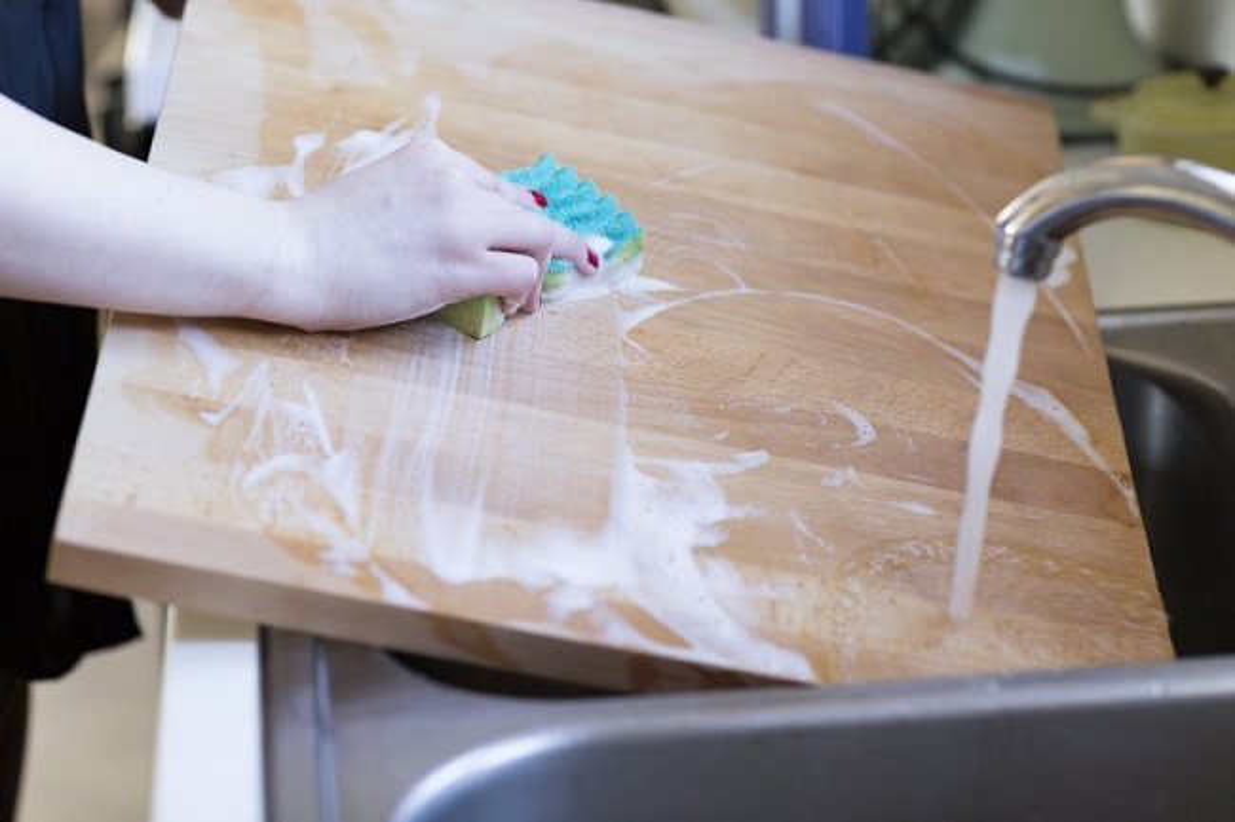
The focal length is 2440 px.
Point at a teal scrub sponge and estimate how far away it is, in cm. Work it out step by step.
Pixel: (582, 221)
Edges: (464, 333), (614, 198)
Span in the image = √((614 − 464)² + (333 − 198)²) = 202 px
True span ≈ 9.8 cm
Depth = focal length × true span ÷ span in the image = 2440 × 9.8 ÷ 202 = 118.4 cm
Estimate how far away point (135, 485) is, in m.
0.984
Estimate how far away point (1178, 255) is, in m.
1.478
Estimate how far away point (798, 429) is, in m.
1.112
